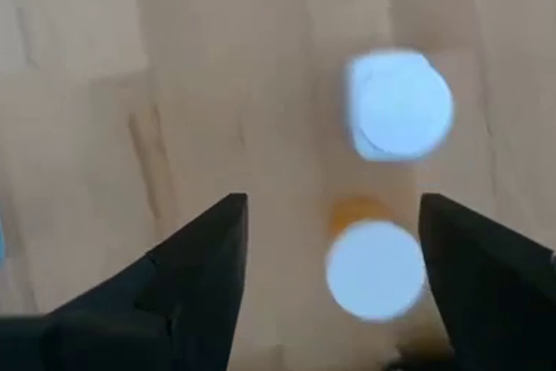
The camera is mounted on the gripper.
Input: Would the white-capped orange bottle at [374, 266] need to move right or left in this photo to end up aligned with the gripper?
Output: left
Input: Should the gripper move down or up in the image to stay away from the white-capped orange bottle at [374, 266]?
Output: up
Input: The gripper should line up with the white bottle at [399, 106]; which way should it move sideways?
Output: right
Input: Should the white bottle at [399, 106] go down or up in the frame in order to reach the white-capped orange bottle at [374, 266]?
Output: down
